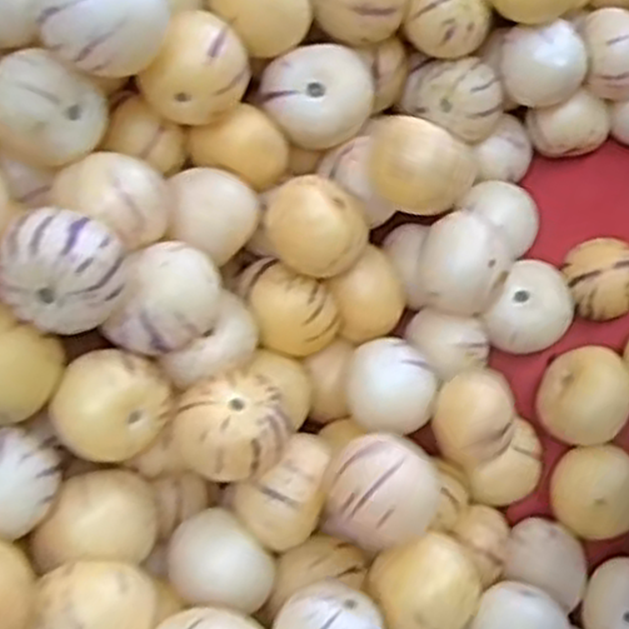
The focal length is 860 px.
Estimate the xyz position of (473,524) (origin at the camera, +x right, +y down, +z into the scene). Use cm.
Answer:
(8.3, 10.8, 43.7)

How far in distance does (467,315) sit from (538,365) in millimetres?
62

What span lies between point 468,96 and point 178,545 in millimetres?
278

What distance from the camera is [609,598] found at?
43.7cm

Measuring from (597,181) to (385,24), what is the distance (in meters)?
0.17

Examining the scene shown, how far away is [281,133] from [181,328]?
0.401 ft

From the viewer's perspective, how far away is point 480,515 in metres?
0.44

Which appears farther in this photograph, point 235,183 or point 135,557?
point 235,183

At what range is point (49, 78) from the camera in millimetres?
376

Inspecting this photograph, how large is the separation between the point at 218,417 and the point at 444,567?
0.13 m

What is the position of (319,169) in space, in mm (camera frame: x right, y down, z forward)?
(4, -81, 479)

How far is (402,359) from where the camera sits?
441 mm

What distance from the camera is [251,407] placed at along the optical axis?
1.313ft

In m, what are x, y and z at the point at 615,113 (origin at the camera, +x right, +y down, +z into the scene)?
(0.187, -0.125, 0.509)

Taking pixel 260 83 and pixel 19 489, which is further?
pixel 260 83

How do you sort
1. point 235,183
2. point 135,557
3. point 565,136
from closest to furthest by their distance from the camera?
point 135,557 → point 235,183 → point 565,136

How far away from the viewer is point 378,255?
1.549ft

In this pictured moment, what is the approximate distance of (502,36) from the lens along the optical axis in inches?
18.68

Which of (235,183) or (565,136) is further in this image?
(565,136)

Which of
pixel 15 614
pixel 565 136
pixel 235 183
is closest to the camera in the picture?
pixel 15 614

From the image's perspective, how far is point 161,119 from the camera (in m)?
0.43

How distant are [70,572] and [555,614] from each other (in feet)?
0.72

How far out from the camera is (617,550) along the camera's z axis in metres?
0.45
